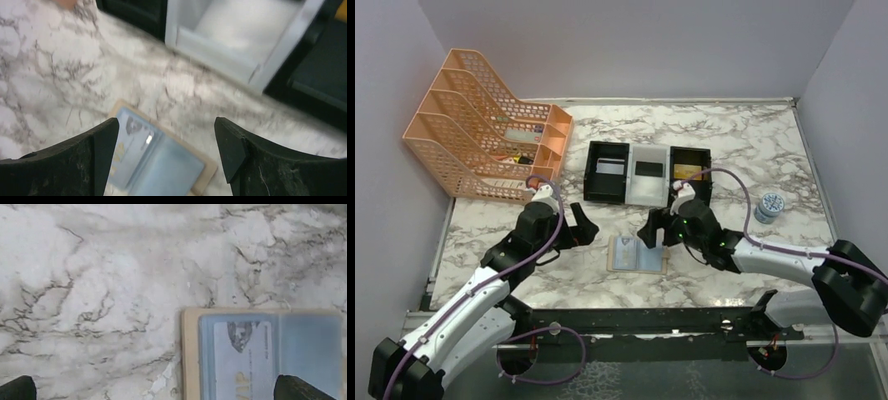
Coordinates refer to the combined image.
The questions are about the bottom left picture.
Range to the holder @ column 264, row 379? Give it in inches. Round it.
12 in
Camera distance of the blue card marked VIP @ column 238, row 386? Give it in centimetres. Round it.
29 cm
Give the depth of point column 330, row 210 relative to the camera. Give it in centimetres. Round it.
37 cm
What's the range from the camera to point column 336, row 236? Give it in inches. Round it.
15 in
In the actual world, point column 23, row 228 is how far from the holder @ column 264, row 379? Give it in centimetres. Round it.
19 cm
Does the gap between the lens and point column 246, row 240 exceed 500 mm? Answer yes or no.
no
